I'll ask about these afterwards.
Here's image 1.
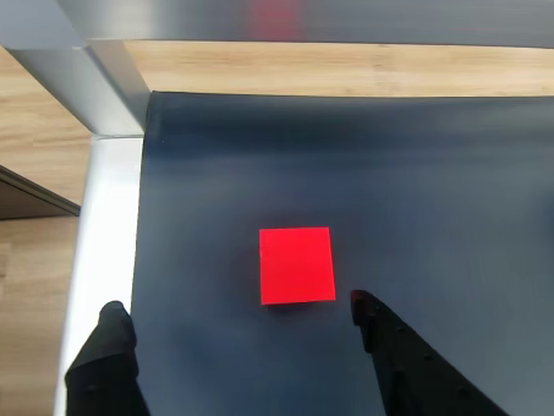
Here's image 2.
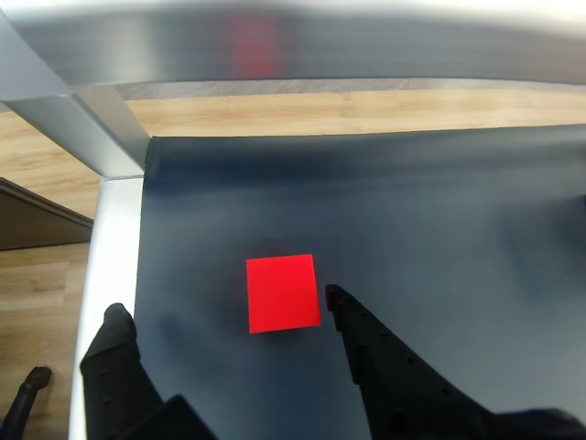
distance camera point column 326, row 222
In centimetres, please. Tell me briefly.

Around 21.0 centimetres.

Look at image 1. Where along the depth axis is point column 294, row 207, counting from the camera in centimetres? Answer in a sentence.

Point column 294, row 207 sits about 20.4 centimetres away.

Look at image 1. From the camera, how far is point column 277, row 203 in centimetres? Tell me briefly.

About 20.4 centimetres.

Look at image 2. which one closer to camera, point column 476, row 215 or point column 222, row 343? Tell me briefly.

Point column 222, row 343.

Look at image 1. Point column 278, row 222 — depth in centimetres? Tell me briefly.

Roughly 20.1 centimetres from the viewpoint.

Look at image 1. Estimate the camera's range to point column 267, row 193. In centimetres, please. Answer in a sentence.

Point column 267, row 193 sits about 20.6 centimetres away.

